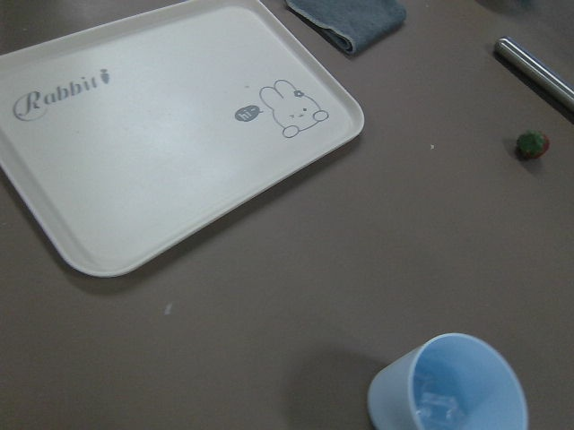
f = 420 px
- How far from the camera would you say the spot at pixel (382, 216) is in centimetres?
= 38.5
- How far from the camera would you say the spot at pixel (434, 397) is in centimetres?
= 31.5
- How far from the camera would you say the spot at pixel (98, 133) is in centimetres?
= 35.6
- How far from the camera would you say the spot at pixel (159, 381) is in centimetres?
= 28.9
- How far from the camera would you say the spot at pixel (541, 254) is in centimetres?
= 40.6
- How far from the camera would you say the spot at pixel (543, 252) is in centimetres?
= 40.7
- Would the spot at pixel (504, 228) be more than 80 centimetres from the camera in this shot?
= no
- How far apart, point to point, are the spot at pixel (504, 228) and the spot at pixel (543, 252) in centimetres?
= 4.4
